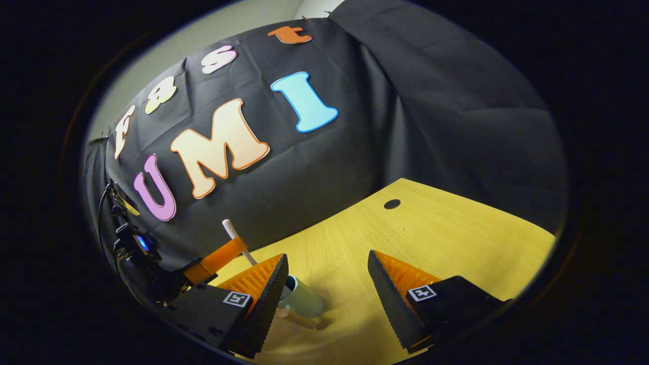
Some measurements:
- Which is nearer to the camera, would you say: the pale green cup at (304, 302) or point (201, 139)?
= pale green cup at (304, 302)
- Which is nearer to the camera, would you say: point (425, 196) or the tabletop at (456, 238)?
= tabletop at (456, 238)
- Range to point (252, 145) (cm)? Round it. Number only.
= 54
- Estimate the distance from the camera to point (351, 158). Measure in cm. Round it. Number only.
= 58
- Is point (312, 174) less than 30 cm away from where the picture was taken?
= No
- What distance separates point (449, 106) from the camera (cm)? Round it. Number only.
= 40
- Distance from point (351, 158) to the tabletop at (456, 238) (cm)? Round it. Number only.
= 45
- In this picture, how far from the camera is point (222, 161) (cm)? Round it. Number only.
= 52
